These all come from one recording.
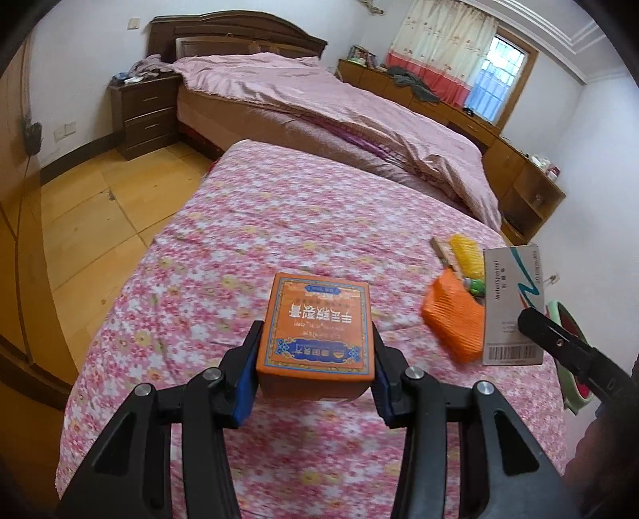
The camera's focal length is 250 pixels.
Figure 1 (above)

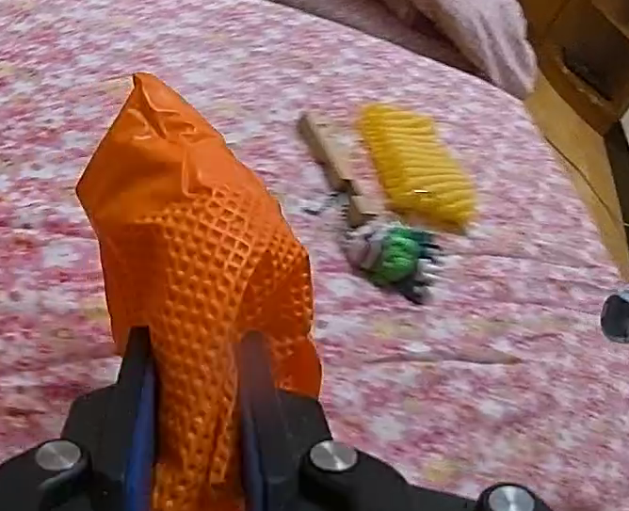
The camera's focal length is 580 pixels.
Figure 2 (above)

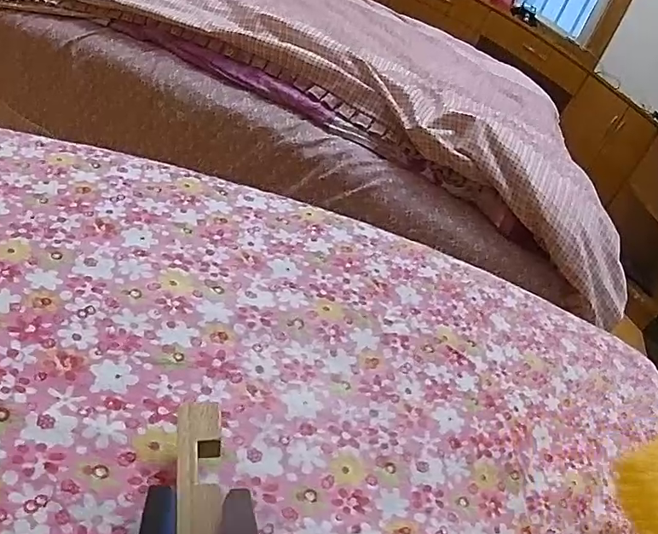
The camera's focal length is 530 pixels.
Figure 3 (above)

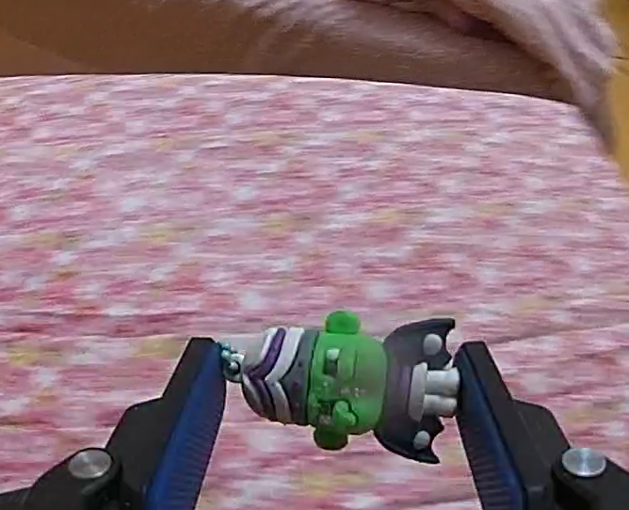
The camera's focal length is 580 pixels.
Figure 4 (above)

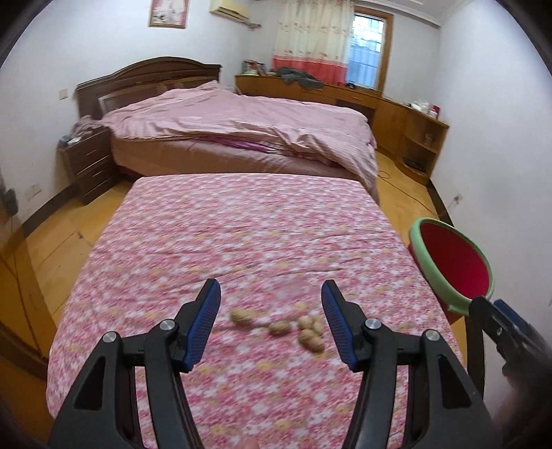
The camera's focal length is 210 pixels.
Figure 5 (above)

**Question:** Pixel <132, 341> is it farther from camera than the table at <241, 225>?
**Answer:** No.

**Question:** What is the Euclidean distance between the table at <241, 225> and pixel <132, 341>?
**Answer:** 29.0 centimetres.

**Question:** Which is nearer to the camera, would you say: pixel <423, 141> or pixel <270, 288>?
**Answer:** Pixel <270, 288>.

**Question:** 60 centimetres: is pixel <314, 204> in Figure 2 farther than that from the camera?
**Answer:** No.

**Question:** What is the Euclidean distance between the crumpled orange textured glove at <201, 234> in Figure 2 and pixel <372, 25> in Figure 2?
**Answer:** 75.6 centimetres.

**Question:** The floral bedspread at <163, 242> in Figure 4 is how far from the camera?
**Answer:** 28.1 centimetres.

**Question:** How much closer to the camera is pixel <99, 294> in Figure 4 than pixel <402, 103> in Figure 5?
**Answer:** 211.5 centimetres.

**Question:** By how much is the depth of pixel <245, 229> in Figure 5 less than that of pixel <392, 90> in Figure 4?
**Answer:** 5.7 centimetres.

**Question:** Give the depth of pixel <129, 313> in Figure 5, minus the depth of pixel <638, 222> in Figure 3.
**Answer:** -213.5 centimetres.

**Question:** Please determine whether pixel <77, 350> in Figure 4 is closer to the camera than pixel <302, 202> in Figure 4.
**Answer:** Yes.

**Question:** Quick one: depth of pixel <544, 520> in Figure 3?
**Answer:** 17.6 centimetres.

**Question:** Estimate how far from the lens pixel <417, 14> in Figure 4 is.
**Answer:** 72.3 centimetres.

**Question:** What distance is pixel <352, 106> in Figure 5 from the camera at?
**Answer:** 254.4 centimetres.

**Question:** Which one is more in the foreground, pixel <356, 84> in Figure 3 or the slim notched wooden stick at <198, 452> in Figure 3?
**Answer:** The slim notched wooden stick at <198, 452> in Figure 3.

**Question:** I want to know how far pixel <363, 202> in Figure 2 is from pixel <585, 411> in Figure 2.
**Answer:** 17.0 centimetres.

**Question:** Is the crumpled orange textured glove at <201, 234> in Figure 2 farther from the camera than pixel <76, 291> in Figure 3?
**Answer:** No.

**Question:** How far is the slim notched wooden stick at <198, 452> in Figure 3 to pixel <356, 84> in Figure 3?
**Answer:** 66.2 centimetres.

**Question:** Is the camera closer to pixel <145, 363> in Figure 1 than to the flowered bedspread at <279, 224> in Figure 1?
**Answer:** Yes.

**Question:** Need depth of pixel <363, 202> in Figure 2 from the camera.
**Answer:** 29.1 centimetres.

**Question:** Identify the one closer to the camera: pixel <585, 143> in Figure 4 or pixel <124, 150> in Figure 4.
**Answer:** Pixel <124, 150> in Figure 4.

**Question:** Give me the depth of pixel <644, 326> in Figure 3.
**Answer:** 216.0 centimetres.

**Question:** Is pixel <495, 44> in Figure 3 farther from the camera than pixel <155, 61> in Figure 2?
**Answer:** Yes.

